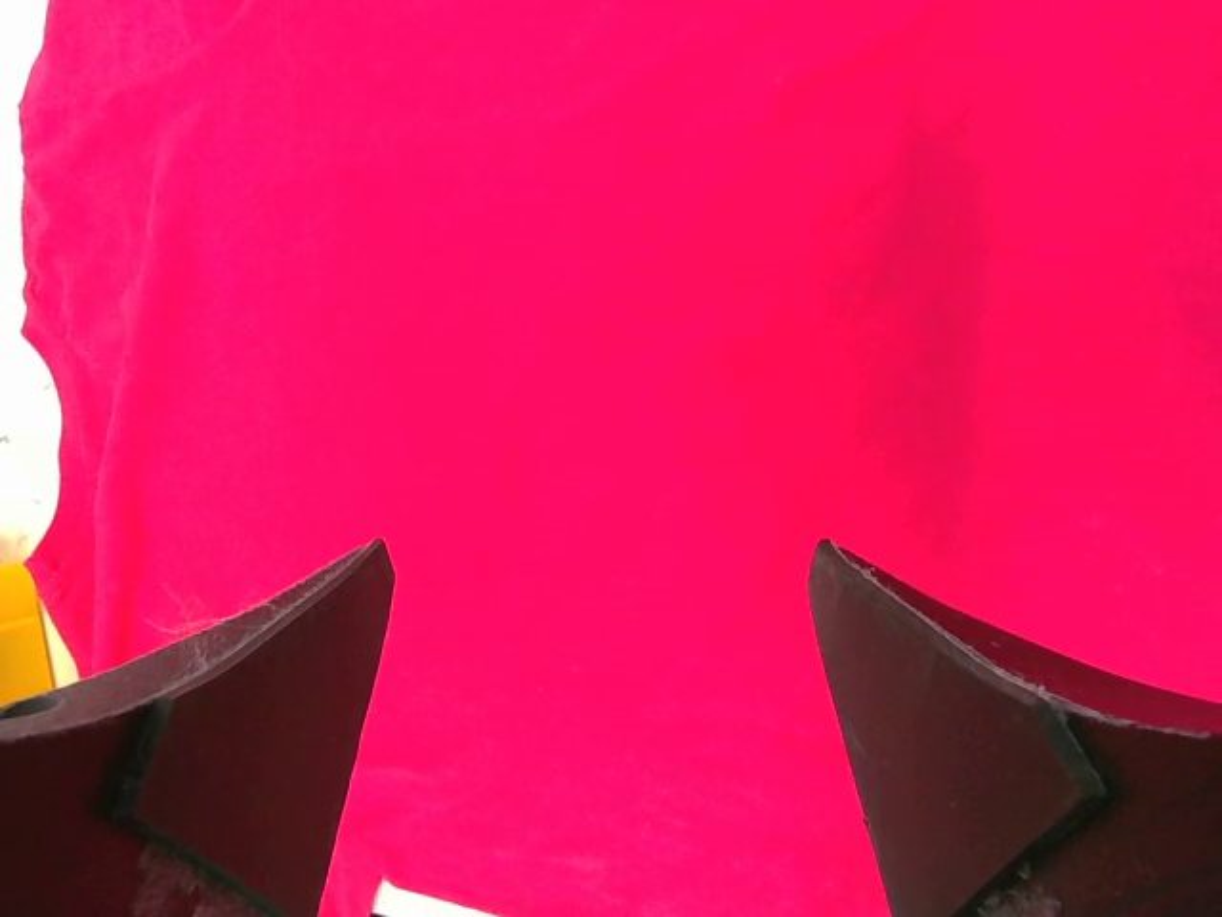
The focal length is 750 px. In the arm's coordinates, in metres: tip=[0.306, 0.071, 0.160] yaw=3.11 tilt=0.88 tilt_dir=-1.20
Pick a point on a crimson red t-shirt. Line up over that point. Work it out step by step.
Crimson red t-shirt: at (600, 304)
Spot straight below the gripper: (768, 489)
Gap right in the picture ~ -0.067 m
Gap up in the picture ~ 0.072 m
Picture right, in the arm's axes = (cos(yaw), sin(yaw)) = (cos(3.11), sin(3.11)) = (-1.000, 0.032)
Picture up, in the arm's axes = (-sin(yaw), cos(yaw)) = (-0.032, -1.000)
Move = gap right * picture right + gap up * picture up = -0.067 * (-1.000, 0.032) + 0.072 * (-0.032, -1.000) = (0.065, -0.074) m
Goal = tip + move = (0.306, 0.071) + (0.065, -0.074) = (0.371, -0.003) m
Length of the move = sqrt(0.065**2 + (-0.074)**2) = 0.098 m
Lined up already (within 0.02 m)? 0.098 >= 0.02, so no
